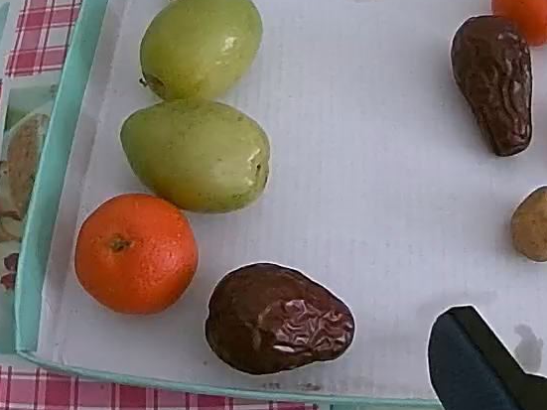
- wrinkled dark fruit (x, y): 278,333
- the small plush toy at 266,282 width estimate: small plush toy not found
